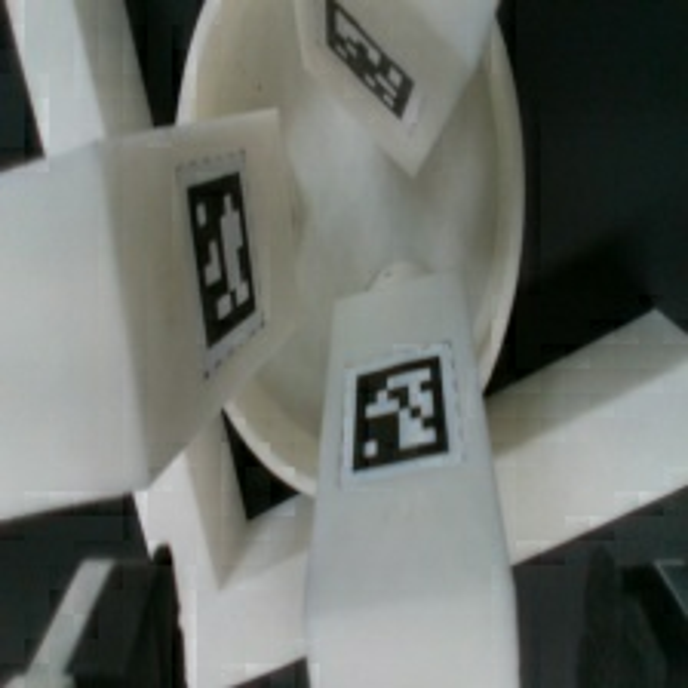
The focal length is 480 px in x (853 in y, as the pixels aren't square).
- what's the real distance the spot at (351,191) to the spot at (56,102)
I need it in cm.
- 9.0 cm
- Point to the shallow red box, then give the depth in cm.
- I don't see any shallow red box in this image.
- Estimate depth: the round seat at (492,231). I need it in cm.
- 14.4 cm
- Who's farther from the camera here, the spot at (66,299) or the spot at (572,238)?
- The spot at (572,238)
